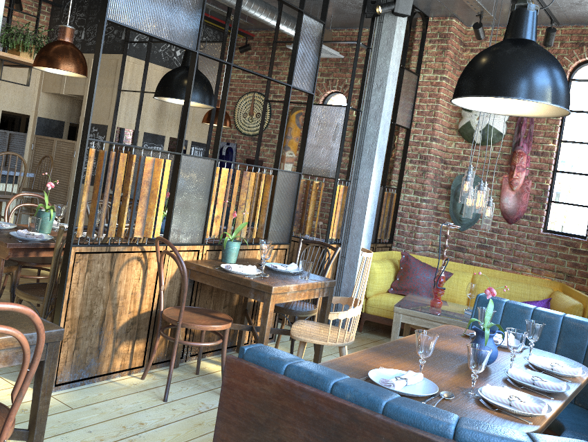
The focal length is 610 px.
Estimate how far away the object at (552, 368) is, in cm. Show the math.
Opposite edges: (528, 362), (583, 371)
Real span: about 27.4 cm
Apparent span = sqrt((583 - 528)^2 + (371 - 362)^2) = 56 px
Distance from the camera = focal length * real span / apparent span = 610 * 27.4 / 56 = 298.5 cm
